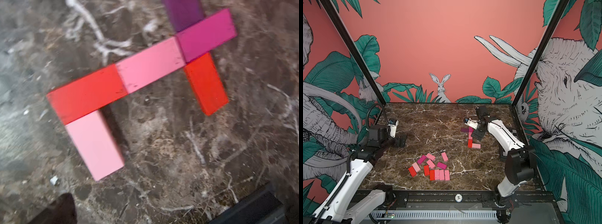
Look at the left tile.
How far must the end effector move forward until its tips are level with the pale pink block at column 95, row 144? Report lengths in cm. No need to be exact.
9
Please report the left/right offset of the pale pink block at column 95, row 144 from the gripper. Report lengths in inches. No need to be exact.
3 left
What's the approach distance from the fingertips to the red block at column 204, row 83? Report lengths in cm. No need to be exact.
13
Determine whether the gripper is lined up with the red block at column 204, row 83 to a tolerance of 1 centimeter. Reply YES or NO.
NO
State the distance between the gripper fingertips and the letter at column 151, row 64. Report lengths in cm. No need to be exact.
12
